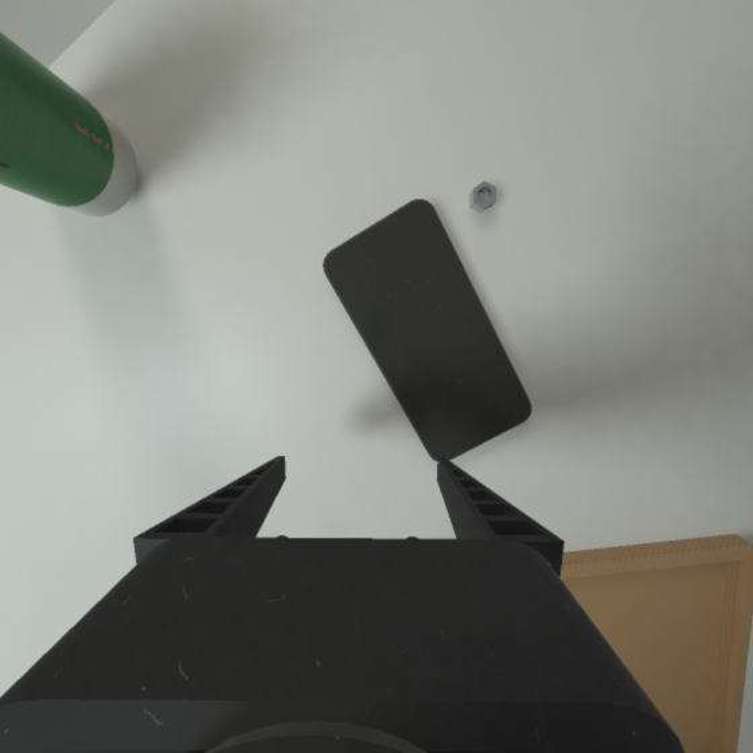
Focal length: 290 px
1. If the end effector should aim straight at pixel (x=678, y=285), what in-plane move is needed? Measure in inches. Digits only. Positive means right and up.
7.6, 3.9
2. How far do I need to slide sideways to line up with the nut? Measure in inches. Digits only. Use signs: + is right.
2.9
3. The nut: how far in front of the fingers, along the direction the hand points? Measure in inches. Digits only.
1.5
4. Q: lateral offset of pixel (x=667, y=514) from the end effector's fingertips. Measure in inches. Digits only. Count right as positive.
8.4
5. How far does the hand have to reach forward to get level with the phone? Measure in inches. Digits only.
1.4
